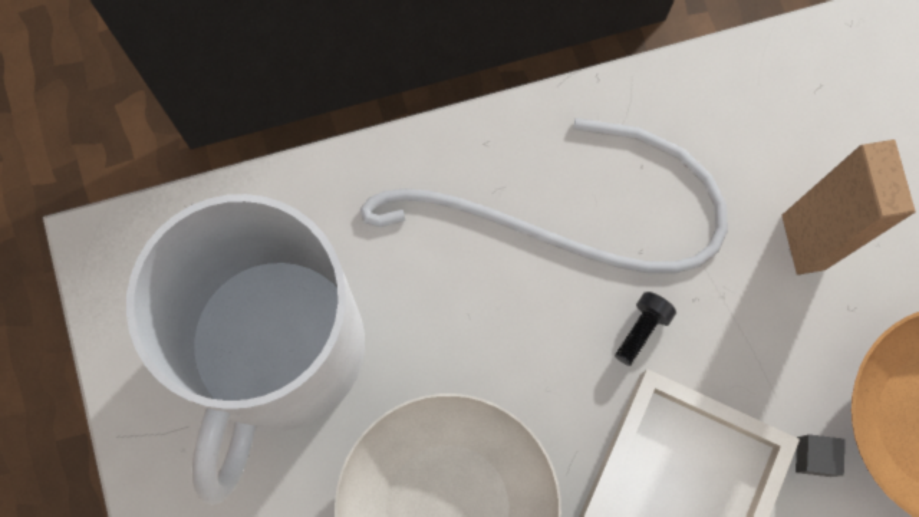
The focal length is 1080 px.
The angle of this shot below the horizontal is 76°.
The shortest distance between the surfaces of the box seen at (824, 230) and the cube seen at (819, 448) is 3.2 inches.
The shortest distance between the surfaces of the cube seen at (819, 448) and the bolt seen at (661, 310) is 3.2 inches.
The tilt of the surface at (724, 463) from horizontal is 0°.
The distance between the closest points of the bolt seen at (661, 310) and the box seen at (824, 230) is 2.6 inches.
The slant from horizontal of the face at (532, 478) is 48°.
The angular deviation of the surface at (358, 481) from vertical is 39°.
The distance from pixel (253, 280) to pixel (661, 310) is 7.9 inches.
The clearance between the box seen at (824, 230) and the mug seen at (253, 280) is 8.6 inches.
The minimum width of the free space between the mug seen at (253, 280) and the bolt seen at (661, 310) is 4.8 inches.
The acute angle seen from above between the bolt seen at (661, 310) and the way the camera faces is 30°.
